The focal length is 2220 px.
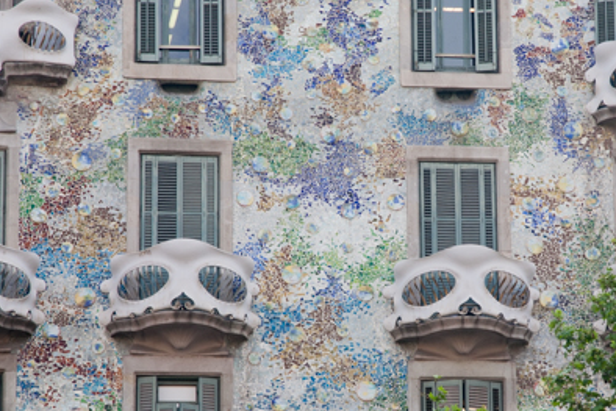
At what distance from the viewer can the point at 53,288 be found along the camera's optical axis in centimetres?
3270

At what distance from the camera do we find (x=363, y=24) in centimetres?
3422

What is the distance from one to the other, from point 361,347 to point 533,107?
15.3 ft

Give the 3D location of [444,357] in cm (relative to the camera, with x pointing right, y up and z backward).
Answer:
(202, -224, -3264)

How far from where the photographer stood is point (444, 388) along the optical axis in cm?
3222

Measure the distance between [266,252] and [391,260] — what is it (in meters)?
1.87

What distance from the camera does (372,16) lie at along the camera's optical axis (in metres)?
34.3

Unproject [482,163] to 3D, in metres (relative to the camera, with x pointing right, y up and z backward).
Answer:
(2.65, 0.64, -33.74)

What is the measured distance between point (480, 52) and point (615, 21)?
213cm

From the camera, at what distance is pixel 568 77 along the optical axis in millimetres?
34143

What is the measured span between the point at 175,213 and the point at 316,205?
2.11 metres

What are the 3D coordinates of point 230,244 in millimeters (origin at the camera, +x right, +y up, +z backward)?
(-1149, -581, -33031)

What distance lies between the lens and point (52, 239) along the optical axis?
32.9 meters

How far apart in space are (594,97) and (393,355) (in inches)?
201

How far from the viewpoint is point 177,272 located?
3204cm

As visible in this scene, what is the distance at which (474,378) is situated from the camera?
3268 cm

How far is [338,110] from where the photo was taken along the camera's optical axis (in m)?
33.8

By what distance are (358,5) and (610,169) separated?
4.62 meters
